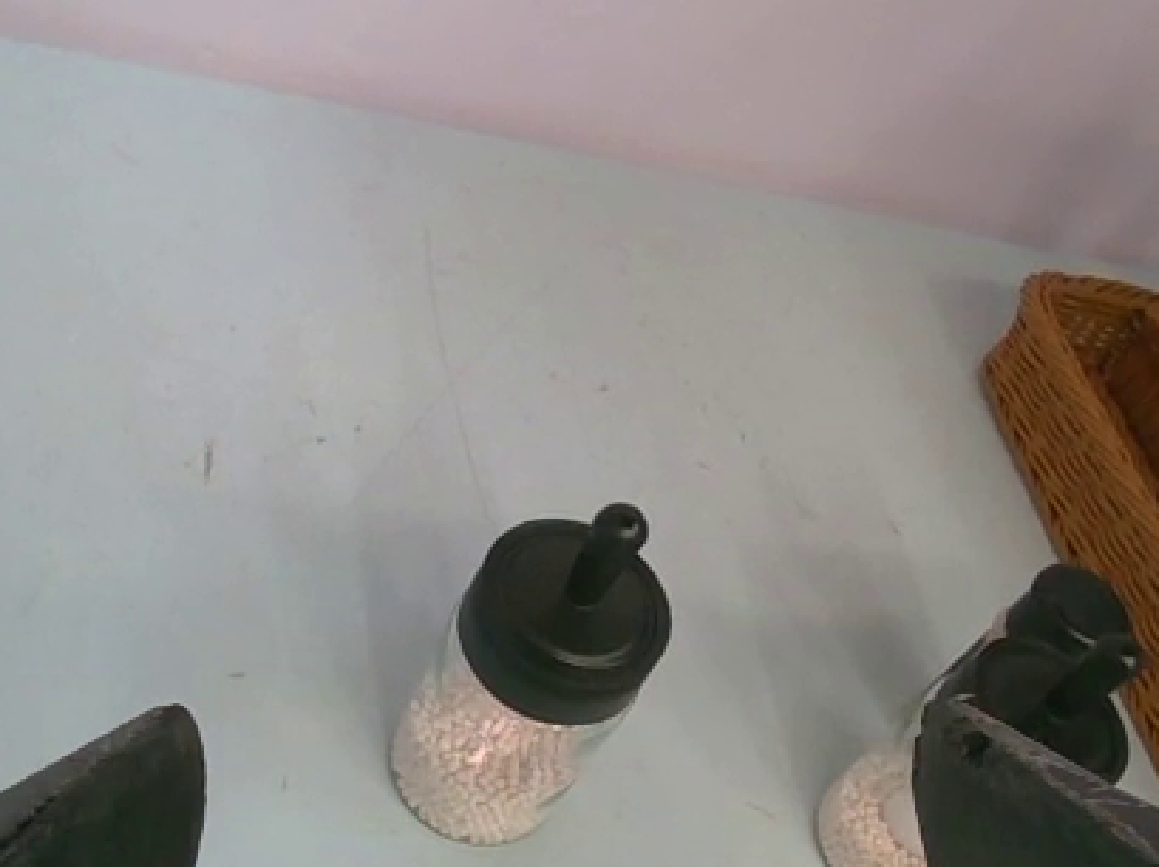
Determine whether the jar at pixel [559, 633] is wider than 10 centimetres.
nope
